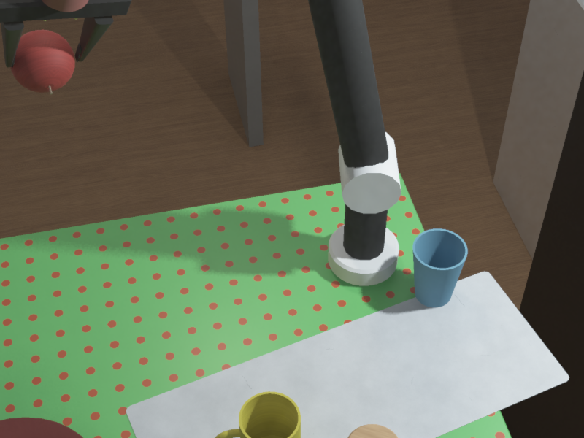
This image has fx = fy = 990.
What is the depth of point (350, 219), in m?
1.359
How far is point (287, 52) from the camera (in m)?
3.127
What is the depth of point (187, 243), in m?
1.474
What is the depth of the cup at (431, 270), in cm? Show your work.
True span ≈ 10.7 cm
Opposite edges: (420, 301), (447, 230)
Span in the image = √((447 - 420)² + (301 - 230)²) = 76 px
Depth = focal length · true span / span in the image = 990 · 10.7 / 76 = 139.4 cm
